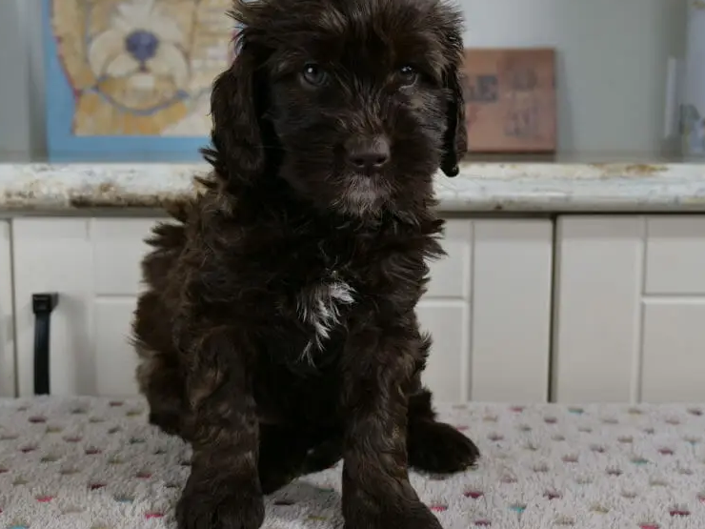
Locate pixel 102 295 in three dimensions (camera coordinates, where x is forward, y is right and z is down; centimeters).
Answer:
(150, -47, 6)

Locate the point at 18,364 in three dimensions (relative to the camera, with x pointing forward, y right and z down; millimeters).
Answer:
(1512, -633, 190)

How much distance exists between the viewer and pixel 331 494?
0.98 m

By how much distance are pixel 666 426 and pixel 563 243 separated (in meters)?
0.39

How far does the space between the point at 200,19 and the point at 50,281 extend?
2.29ft

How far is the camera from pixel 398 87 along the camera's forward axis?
2.81ft

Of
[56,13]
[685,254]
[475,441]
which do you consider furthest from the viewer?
[56,13]

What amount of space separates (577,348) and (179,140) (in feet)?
3.15

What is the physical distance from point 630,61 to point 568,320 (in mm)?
732

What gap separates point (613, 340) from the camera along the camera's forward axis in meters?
1.51

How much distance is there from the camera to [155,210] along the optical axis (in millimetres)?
1479

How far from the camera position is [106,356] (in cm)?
152

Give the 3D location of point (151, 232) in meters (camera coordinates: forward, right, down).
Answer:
(1.46, -0.37, -0.06)

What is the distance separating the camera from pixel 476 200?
1.43 m

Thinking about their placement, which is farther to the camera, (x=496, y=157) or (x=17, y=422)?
(x=496, y=157)

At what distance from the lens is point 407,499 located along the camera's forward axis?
34.2 inches

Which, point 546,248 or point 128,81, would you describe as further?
point 128,81

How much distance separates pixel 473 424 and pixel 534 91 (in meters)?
0.89

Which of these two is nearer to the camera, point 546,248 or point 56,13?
point 546,248

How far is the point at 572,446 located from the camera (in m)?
1.14

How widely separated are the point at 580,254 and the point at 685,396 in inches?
13.2

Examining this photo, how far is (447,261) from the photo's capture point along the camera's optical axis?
150cm

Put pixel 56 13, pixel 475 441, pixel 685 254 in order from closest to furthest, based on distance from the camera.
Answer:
pixel 475 441 → pixel 685 254 → pixel 56 13
